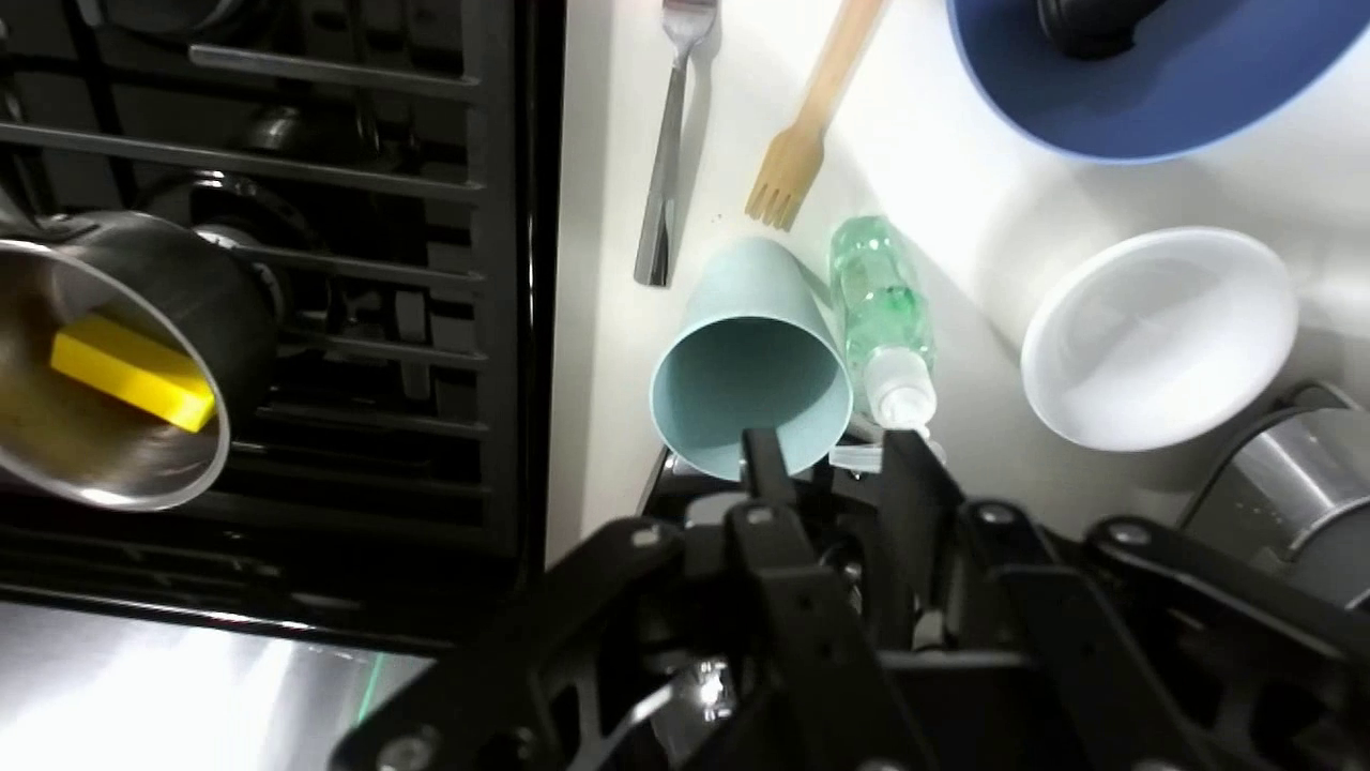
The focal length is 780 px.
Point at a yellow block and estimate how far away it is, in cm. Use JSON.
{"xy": [133, 369], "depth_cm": 43.6}
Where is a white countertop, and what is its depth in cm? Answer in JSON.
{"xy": [606, 353], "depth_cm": 49.0}
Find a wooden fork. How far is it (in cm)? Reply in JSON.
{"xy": [794, 162], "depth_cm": 41.5}
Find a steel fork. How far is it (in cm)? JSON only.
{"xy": [667, 176], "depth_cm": 41.8}
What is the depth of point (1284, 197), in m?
0.406
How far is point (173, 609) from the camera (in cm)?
58.8
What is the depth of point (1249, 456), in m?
0.432
